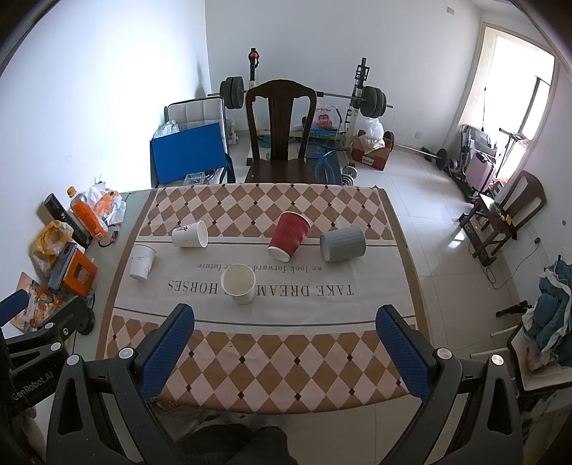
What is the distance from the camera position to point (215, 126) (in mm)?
1131

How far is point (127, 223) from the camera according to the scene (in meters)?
0.636

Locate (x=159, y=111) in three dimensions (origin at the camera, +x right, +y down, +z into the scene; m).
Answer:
(-0.785, -0.826, 1.045)

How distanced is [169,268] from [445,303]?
5.362ft

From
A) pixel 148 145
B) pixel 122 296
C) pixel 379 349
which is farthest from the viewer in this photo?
pixel 148 145

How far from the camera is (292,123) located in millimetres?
2040

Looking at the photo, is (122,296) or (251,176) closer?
(122,296)

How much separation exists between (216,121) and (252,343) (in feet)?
4.211

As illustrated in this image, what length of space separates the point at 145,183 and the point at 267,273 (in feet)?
3.281

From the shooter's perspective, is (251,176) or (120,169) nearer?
(120,169)

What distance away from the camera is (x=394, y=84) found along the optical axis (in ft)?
5.461

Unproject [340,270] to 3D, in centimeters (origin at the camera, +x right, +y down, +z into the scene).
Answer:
(14.9, 7.2, 56.6)

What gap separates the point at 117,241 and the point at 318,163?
1596mm

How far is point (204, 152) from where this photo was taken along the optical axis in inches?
45.89

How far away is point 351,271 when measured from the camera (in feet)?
1.857

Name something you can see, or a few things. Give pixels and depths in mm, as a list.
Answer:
- white paper cup (238, 283): 496 mm
- red ribbed cup (288, 235): 544 mm
- grey ribbed cup (342, 243): 525 mm

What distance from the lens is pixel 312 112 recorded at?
3.756 feet

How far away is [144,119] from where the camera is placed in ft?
2.979
